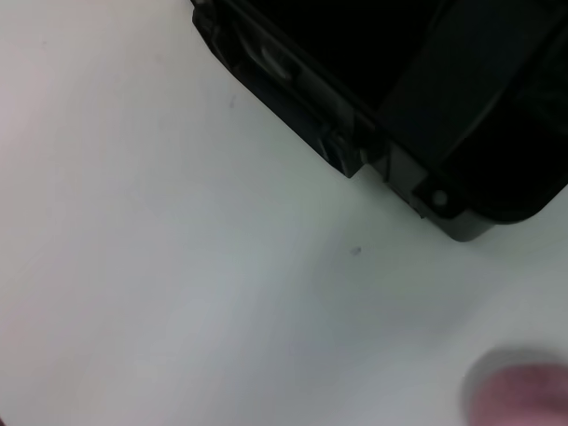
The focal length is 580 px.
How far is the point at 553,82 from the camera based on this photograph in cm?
21.9

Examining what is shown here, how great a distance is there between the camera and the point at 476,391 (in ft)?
0.997

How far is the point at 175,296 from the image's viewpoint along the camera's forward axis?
332 millimetres

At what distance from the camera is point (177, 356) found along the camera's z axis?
0.326 m

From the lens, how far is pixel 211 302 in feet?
1.075

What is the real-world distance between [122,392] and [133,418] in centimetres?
1.5

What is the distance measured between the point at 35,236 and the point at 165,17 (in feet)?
0.521

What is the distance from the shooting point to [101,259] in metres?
0.343

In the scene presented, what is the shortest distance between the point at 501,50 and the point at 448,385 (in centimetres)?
17.6

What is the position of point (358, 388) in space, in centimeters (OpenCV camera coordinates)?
(4.0, 9.3, 31.2)

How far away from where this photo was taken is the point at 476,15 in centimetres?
21.9

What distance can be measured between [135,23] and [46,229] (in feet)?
0.465

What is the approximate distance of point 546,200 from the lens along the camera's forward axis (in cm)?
22.2

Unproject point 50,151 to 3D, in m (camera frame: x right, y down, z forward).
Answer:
(-0.145, -0.038, 0.360)

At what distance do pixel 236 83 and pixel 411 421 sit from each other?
0.216 metres

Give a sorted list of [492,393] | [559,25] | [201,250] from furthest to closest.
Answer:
[201,250] → [492,393] → [559,25]

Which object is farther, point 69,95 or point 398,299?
point 69,95

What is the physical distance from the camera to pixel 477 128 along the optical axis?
0.217 metres

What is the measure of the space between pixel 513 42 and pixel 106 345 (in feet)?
0.854

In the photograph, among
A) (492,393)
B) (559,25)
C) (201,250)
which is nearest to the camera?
(559,25)

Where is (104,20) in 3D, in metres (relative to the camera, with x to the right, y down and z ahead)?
(-0.115, -0.124, 0.373)

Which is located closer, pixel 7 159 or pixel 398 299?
pixel 398 299

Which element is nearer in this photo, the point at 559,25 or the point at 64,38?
the point at 559,25
